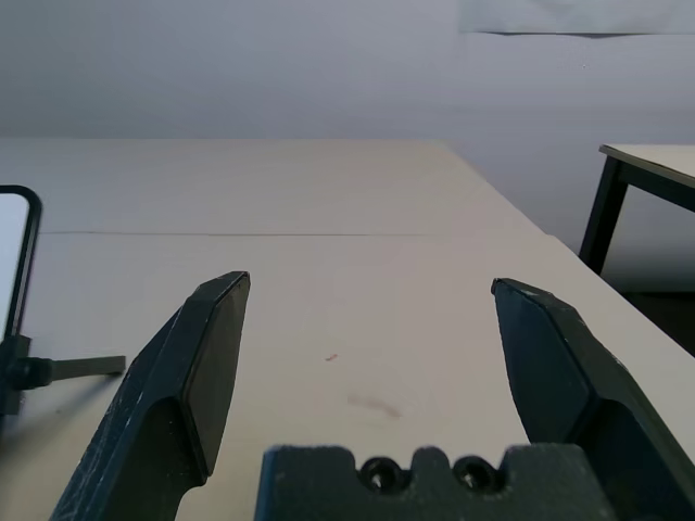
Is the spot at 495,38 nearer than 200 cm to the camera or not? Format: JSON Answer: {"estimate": true}
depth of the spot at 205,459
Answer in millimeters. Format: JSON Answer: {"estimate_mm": 88}
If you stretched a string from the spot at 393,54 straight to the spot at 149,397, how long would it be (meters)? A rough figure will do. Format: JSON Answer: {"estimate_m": 0.92}
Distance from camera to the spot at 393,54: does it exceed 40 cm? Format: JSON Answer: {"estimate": true}
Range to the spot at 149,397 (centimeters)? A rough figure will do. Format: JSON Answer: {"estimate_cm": 8}
